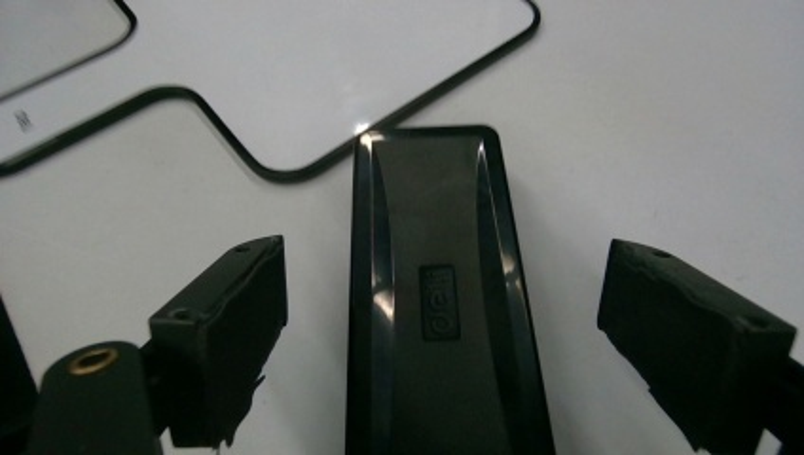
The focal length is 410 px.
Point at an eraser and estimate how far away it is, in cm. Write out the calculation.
Pixel: (440, 304)
Edge pixels: (351, 291), (526, 291)
Size in pixels = 526 − 351 = 175 px
Actual size ≈ 4.7 cm
Depth = focal length × actual size ÷ size in pixels = 410 × 4.7 ÷ 175 = 11.0 cm
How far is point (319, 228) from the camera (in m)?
0.151
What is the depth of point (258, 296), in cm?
8.1
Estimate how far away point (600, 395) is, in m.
0.122
